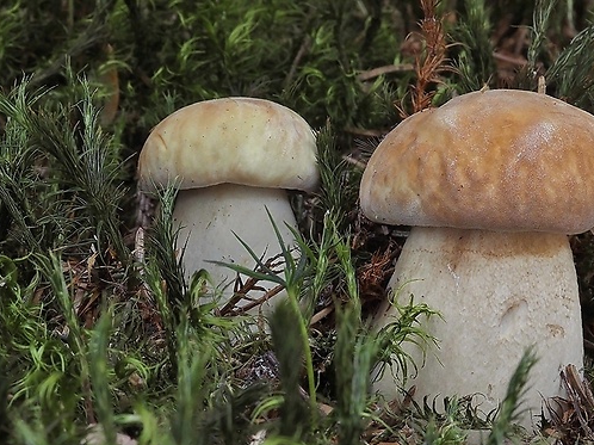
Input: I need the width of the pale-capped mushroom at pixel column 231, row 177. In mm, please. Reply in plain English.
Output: Close to 62 mm.
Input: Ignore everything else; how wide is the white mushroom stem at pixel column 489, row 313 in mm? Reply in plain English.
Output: My estimate is 68 mm.
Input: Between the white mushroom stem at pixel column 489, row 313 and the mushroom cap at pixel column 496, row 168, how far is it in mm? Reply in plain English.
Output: It comes to 53 mm.
